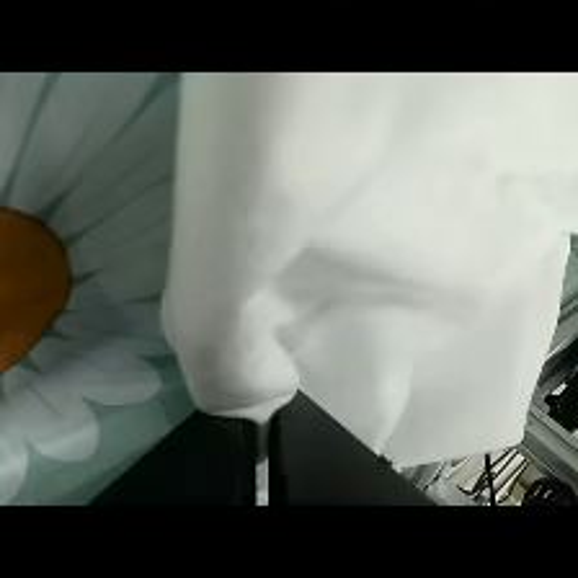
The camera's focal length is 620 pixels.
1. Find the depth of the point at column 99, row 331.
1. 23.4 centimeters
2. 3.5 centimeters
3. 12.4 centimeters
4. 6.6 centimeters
3
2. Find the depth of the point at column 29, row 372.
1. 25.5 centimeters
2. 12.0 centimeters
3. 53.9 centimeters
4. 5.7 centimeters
2
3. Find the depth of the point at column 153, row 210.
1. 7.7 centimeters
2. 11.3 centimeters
2
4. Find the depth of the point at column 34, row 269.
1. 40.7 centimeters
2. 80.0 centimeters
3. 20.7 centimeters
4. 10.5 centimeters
4
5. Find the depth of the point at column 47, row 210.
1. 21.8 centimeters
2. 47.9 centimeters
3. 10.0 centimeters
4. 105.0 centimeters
3
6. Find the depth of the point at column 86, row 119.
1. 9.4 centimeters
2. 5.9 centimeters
1
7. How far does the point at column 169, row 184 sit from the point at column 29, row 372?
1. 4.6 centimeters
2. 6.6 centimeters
1
